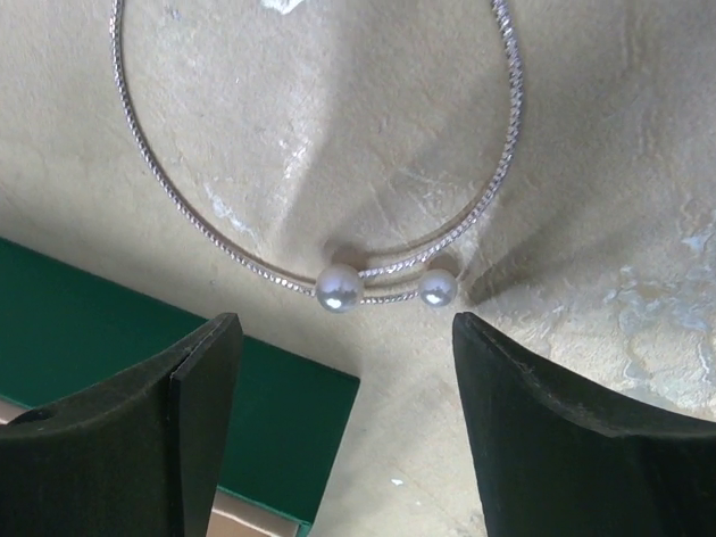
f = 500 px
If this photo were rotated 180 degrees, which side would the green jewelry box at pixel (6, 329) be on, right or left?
Right
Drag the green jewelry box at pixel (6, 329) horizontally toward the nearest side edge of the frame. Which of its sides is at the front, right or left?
Left
